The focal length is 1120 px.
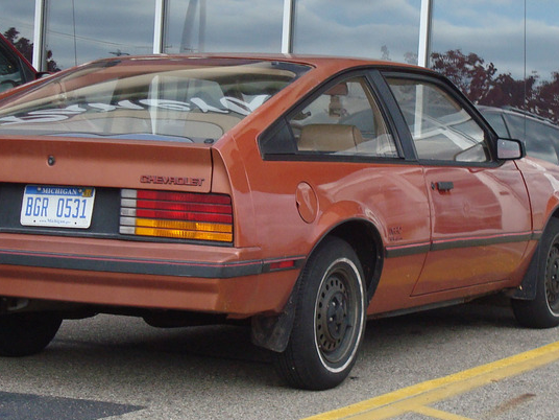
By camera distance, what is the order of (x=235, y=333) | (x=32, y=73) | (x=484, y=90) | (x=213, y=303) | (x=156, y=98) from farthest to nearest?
(x=484, y=90) > (x=32, y=73) > (x=235, y=333) > (x=156, y=98) > (x=213, y=303)

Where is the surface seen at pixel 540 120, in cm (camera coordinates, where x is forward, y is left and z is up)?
(982, -227, 77)

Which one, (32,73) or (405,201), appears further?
(32,73)

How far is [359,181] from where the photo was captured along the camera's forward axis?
4.80 m

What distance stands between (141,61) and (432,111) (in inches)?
62.6

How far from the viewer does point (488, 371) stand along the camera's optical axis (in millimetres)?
5261

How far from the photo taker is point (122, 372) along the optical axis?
4866 millimetres

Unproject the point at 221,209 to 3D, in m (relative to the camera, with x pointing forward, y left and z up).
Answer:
(4.04, 0.21, 0.00)

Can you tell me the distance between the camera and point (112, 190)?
4.17 metres

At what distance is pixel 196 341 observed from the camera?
19.0 ft

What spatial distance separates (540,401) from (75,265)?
6.53 feet

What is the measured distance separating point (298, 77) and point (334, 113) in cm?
24

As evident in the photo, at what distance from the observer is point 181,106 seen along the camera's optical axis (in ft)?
15.2

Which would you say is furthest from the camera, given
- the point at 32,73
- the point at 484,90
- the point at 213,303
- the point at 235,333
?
the point at 484,90

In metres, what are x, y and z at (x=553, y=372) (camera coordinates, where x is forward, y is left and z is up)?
(5.28, -1.28, -0.76)

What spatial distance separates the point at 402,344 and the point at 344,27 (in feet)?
18.2

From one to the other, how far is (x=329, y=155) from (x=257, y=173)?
614 mm

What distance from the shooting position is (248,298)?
13.5 feet

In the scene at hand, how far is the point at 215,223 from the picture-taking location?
4045mm

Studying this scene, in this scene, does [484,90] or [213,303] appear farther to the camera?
[484,90]

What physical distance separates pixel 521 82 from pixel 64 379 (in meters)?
6.30

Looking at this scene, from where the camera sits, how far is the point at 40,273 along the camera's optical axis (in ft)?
13.7

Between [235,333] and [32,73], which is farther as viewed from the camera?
[32,73]
